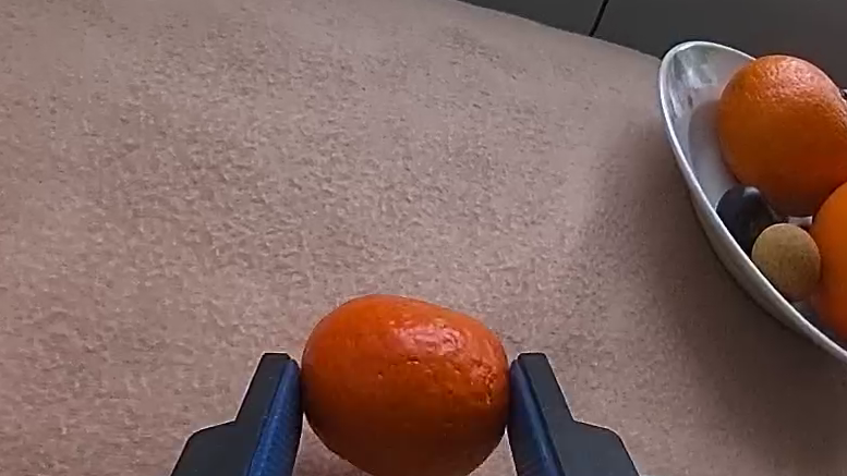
Starting from the centre of the picture, which direction leads toward the peach-coloured cloth at [36, 84], left or right?
left
If we cropped this photo down to only its right half, would the part of the peach-coloured cloth at [36, 84] still be in it?
no
